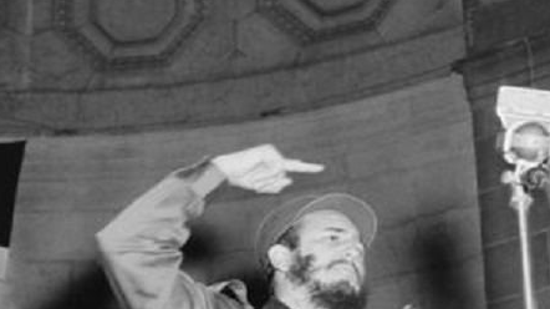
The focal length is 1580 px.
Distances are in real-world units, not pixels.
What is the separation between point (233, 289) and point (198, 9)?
4149 mm

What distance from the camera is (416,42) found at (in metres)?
8.85

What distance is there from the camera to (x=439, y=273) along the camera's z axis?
26.7ft

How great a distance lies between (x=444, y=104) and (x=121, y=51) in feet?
6.91

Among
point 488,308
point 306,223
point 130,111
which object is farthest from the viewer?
point 130,111

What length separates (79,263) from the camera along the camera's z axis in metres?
8.81

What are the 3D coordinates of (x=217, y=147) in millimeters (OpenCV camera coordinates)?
(-326, -38, 8923)

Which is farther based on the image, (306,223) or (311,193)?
(311,193)

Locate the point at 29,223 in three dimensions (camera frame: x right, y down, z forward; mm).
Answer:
(-1374, 386, 8869)

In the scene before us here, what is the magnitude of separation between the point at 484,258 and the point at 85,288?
2.30m

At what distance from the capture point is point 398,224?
841 centimetres

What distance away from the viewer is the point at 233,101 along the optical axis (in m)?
9.12

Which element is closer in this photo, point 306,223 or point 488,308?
point 306,223

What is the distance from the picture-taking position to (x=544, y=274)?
744 cm

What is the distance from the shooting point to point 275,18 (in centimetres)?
934

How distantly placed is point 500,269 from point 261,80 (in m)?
2.11

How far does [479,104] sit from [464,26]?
0.59 metres

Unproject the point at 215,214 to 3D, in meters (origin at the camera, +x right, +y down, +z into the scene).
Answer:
(-0.33, 0.34, 8.82)

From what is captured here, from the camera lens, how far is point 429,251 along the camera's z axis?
26.9ft

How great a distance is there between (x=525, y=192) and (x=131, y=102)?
601 cm

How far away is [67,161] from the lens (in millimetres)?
9030

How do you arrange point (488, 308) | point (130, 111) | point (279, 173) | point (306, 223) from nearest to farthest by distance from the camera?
1. point (279, 173)
2. point (306, 223)
3. point (488, 308)
4. point (130, 111)
